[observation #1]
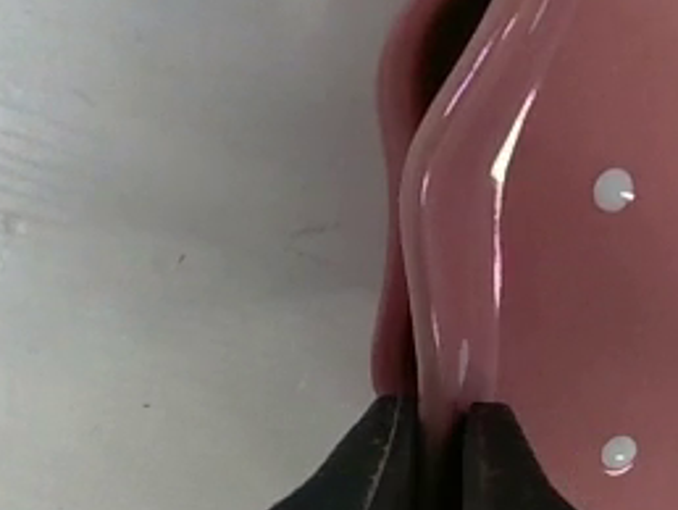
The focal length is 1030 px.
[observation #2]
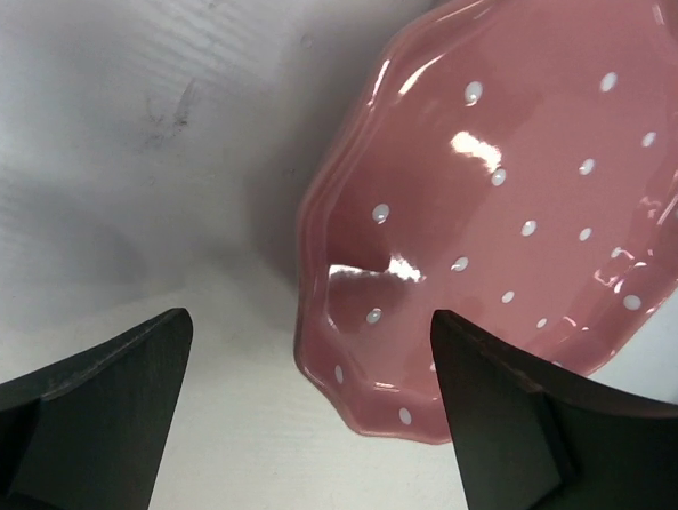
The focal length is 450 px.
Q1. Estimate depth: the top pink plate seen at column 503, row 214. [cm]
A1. approximately 17 centimeters

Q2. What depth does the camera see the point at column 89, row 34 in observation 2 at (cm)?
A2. approximately 12 centimeters

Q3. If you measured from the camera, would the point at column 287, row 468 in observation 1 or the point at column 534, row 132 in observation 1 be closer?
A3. the point at column 534, row 132 in observation 1

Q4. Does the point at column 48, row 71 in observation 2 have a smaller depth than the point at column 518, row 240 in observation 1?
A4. yep

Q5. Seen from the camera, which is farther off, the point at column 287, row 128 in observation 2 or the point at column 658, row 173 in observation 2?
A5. the point at column 658, row 173 in observation 2

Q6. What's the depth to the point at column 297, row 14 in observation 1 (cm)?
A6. approximately 15 centimeters

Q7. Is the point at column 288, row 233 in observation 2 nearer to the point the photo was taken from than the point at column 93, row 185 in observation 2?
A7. nope

